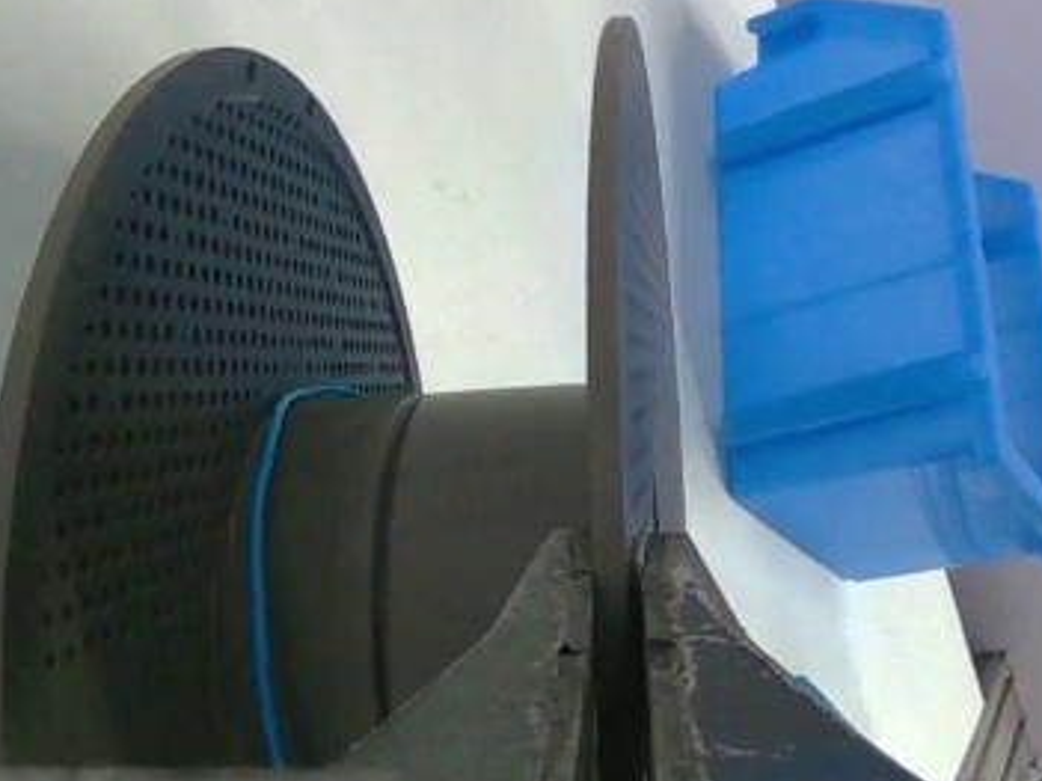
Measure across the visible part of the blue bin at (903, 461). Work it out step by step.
Physical size ≈ 24.0 cm
Edge pixels: (895, 7), (913, 571)
Apparent size = √((913 - 895)² + (571 - 7)²) = 564 px
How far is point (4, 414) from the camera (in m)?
0.141
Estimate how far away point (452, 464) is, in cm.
19.7
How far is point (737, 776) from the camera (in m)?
0.079
